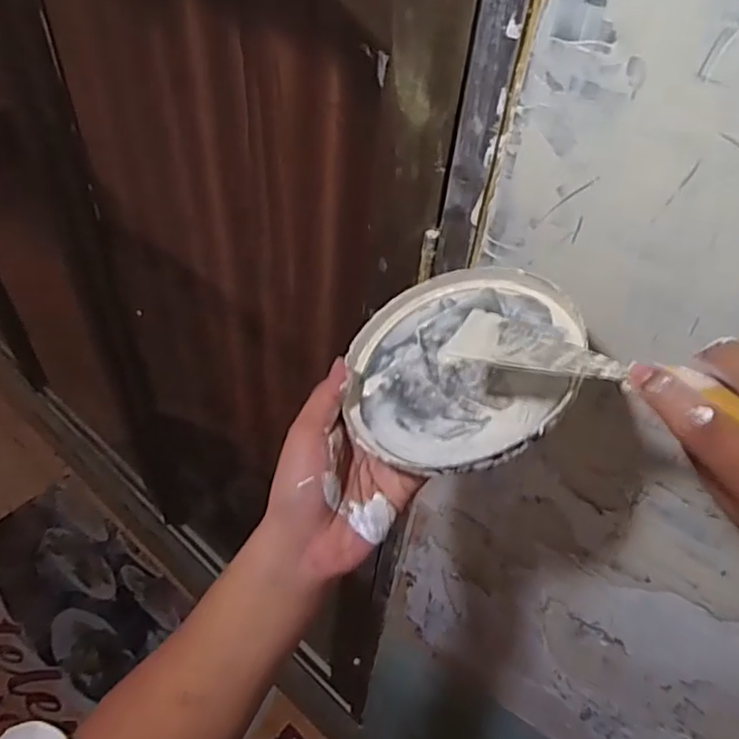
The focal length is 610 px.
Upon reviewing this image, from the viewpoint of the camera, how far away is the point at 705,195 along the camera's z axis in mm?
342

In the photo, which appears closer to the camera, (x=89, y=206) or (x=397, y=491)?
(x=397, y=491)

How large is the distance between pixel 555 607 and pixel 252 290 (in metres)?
0.828

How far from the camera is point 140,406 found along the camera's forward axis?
1.420m

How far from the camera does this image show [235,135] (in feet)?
3.214

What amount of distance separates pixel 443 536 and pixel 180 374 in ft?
2.863

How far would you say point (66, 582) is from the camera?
1.941 metres

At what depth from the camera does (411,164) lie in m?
0.480

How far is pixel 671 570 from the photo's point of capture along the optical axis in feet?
1.682

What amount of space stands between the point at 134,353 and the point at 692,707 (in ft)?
3.747

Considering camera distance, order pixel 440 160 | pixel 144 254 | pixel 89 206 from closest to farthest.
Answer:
pixel 440 160
pixel 89 206
pixel 144 254

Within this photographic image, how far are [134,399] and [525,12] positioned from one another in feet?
4.079

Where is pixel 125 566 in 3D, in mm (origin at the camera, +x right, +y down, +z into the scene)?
(-797, 645, 1977)

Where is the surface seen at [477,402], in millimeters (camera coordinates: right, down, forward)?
(64, 19, 359)

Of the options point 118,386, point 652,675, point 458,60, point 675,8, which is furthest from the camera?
point 118,386

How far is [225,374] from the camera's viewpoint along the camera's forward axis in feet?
4.763

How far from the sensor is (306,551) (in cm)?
34.7

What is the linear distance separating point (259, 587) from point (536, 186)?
1.029 ft

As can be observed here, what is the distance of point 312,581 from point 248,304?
3.135ft

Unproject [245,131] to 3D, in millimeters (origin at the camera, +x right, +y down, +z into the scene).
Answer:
(-200, -384, 976)

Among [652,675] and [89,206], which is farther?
[89,206]

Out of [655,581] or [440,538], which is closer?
[655,581]

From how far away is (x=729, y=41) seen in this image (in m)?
0.298
